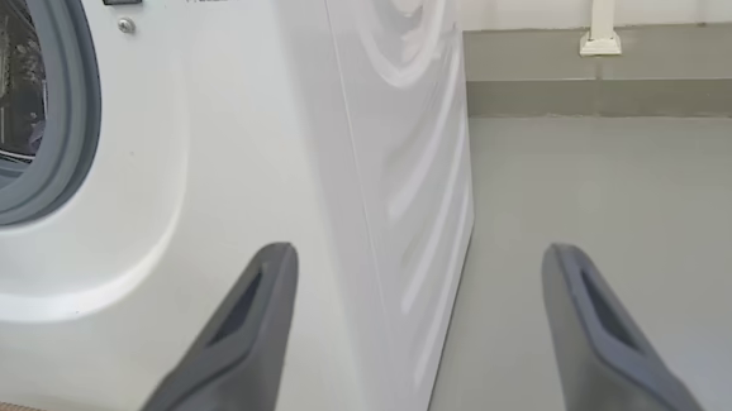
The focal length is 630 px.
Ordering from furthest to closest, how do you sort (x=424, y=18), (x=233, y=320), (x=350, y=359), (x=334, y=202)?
(x=424, y=18), (x=350, y=359), (x=334, y=202), (x=233, y=320)

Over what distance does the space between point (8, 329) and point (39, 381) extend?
63 millimetres

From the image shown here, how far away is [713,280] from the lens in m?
0.676

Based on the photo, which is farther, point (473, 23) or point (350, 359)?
point (473, 23)

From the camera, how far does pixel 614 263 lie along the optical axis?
0.721m

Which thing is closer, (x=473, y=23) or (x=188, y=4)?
(x=188, y=4)

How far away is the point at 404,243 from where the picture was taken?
0.484 meters

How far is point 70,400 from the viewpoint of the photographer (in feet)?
1.785

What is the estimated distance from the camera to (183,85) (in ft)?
1.029

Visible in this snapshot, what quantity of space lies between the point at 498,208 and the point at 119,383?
52.4 cm

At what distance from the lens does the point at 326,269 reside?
14.30 inches

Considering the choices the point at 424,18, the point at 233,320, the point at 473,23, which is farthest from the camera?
the point at 473,23

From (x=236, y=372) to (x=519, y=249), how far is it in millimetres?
723

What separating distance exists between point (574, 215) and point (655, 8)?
0.524 metres

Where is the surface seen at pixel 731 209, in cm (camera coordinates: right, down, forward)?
(46.8, 0.6, 76.4)

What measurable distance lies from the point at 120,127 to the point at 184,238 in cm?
7.5

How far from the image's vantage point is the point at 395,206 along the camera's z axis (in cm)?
45.7

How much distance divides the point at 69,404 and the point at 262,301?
53.9 cm

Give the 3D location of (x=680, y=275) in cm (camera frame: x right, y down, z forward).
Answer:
(36.0, 8.0, 69.1)

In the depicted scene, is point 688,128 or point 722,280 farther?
point 688,128

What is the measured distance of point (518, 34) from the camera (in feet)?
3.727

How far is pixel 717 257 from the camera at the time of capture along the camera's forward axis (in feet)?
2.297

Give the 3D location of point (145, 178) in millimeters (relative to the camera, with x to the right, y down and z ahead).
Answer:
(-133, -16, 386)
